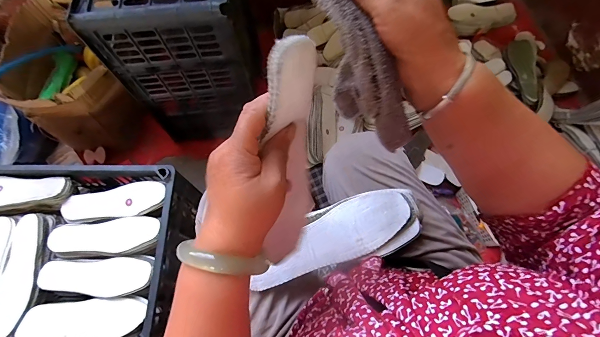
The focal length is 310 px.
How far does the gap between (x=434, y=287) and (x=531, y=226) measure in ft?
0.340

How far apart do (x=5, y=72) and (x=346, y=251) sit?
952 mm

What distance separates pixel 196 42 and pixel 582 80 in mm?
1171

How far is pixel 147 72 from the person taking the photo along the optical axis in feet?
2.174

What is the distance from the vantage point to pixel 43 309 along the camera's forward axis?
583 millimetres

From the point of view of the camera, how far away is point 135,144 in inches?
35.64

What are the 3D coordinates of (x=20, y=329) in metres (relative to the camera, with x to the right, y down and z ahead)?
(-0.495, 0.286, 0.543)

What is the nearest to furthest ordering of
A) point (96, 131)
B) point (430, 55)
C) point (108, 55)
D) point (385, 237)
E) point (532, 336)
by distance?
point (532, 336) < point (430, 55) < point (385, 237) < point (108, 55) < point (96, 131)

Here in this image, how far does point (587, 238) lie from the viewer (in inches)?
9.44

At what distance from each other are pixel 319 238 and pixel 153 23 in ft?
1.556

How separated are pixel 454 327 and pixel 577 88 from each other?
3.818ft

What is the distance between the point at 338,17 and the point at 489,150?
172mm

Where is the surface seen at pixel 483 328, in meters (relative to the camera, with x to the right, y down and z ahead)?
(0.119, 0.104, 0.198)

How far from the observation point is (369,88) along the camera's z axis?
0.832ft

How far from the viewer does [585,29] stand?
0.959 metres

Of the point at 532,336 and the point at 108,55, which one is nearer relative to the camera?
the point at 532,336

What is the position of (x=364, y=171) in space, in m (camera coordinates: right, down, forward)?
(0.097, 0.004, 0.462)

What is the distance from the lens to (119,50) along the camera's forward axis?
0.597 metres

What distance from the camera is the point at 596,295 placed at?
21.6 centimetres

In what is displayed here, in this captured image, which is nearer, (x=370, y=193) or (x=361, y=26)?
(x=361, y=26)

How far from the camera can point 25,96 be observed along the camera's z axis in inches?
31.42

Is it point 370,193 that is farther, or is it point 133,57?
point 133,57

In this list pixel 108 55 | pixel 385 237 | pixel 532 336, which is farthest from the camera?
pixel 108 55
